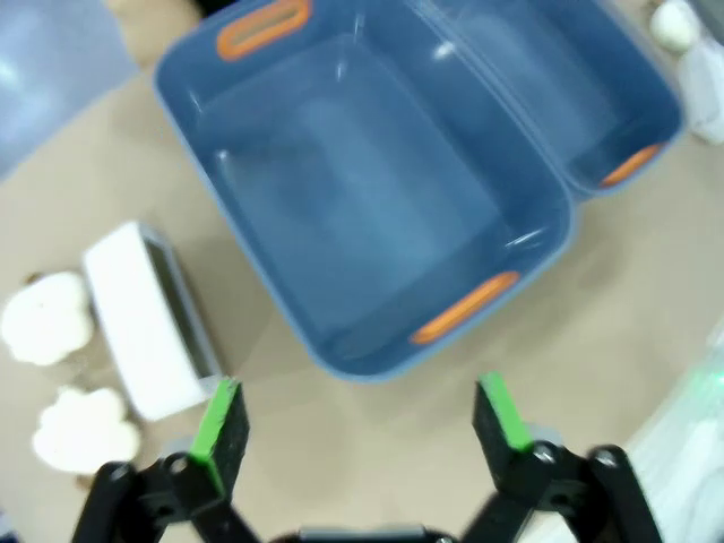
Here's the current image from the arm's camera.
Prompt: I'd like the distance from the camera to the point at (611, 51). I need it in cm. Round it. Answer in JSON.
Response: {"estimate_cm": 32}

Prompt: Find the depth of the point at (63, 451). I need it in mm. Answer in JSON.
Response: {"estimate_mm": 247}

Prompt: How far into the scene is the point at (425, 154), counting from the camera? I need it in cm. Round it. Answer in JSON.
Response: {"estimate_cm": 34}

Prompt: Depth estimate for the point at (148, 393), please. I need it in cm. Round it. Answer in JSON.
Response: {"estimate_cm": 23}

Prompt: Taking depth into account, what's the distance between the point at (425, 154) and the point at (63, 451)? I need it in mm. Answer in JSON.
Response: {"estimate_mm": 397}

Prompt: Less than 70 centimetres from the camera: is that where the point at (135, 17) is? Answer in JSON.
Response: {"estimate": true}

